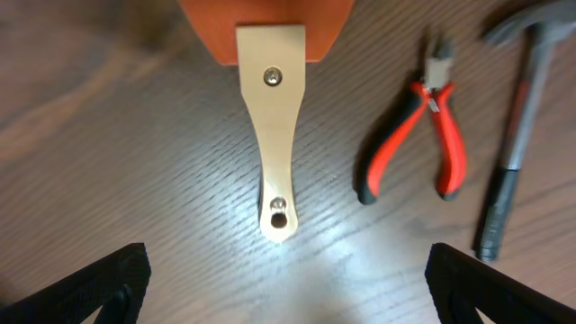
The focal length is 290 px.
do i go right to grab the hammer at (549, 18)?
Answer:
Yes.
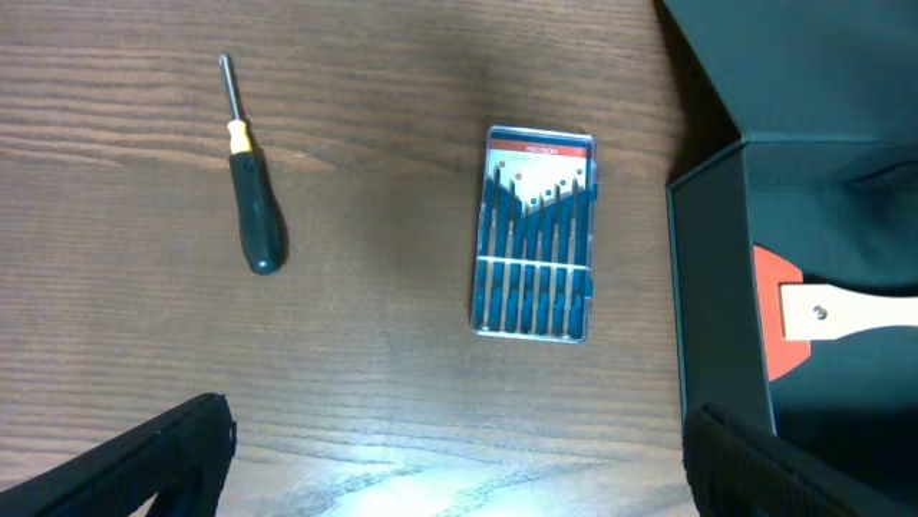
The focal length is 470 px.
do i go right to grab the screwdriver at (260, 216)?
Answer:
No.
